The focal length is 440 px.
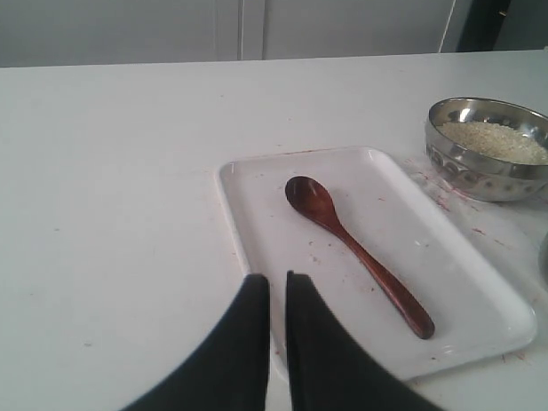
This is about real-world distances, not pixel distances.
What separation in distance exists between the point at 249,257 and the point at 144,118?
0.283 m

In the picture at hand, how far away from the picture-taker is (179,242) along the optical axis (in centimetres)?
42.4

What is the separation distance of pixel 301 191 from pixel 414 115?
0.280 metres

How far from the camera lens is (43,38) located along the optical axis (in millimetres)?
781

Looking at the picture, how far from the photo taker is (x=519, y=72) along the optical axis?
2.619ft

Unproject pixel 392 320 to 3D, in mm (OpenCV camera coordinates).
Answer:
(100, 97, 376)

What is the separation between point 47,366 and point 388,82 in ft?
2.052

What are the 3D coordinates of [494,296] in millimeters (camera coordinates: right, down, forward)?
(198, 81, 402)

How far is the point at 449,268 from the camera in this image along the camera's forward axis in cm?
42.4

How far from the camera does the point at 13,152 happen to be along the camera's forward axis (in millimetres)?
509

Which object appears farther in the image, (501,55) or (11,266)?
(501,55)

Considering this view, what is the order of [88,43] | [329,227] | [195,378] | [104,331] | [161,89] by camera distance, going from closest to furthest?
[195,378] < [104,331] < [329,227] < [161,89] < [88,43]

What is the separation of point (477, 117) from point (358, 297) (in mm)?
308

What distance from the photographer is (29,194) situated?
0.459 m

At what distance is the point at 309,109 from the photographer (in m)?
0.634

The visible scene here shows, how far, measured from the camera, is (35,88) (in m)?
0.622

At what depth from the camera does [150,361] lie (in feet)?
1.063

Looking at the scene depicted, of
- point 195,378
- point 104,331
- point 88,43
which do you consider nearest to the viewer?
point 195,378

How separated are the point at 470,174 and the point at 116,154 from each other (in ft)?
1.318

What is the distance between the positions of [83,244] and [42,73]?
1.245 feet

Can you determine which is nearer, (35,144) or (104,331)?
(104,331)

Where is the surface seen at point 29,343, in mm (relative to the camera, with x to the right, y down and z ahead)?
(-189, 107, 345)

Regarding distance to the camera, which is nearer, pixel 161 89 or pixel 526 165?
pixel 526 165
